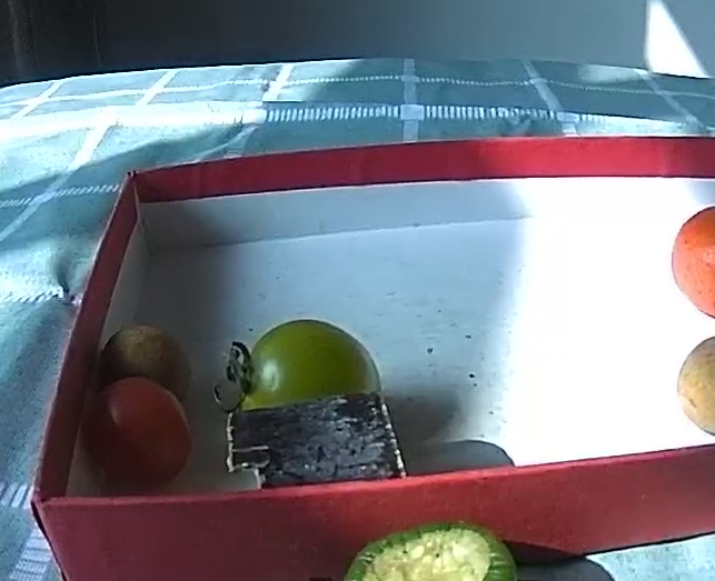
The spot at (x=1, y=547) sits seven inches from the camera.
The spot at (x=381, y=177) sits thirteen inches from the camera.
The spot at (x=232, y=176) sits thirteen inches from the camera.
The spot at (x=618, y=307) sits eleven inches from the camera.
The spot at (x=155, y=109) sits nineteen inches from the camera.
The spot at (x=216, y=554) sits six inches from the camera.
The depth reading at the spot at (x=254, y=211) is thirteen inches.
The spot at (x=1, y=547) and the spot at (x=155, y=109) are fourteen inches apart.
